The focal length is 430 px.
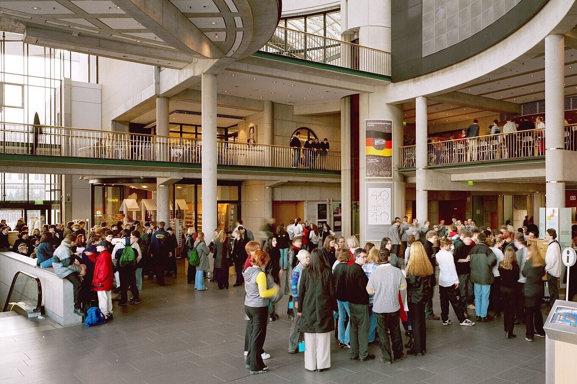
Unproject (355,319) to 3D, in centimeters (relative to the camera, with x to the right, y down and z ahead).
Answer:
(97, 185, 620)

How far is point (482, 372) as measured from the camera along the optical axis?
18.7 feet

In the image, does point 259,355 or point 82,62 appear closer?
point 259,355

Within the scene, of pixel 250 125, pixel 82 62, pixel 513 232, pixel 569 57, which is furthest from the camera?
pixel 82 62

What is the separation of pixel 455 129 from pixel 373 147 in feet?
30.7

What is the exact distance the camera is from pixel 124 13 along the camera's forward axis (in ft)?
34.0

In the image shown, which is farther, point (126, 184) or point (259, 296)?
point (126, 184)

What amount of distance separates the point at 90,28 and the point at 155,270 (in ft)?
23.7

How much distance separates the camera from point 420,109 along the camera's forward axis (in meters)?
18.5

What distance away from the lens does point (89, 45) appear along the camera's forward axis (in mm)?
13086

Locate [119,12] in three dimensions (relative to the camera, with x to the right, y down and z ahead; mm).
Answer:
(-4074, -4340, 10320)

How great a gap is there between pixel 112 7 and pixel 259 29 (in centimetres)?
387

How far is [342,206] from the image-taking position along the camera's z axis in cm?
2138

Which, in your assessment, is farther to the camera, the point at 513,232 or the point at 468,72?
the point at 468,72

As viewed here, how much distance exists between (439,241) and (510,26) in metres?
9.28

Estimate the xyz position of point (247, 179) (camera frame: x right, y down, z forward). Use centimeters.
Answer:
(-186, -56, 1917)

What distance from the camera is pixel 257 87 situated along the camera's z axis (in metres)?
19.1

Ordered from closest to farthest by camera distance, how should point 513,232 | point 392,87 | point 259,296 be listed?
point 259,296
point 513,232
point 392,87

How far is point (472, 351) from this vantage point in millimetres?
6551

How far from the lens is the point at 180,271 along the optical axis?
1495 cm

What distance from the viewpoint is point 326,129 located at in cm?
2500

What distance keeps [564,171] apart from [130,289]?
1184cm

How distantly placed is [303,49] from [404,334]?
18715 mm
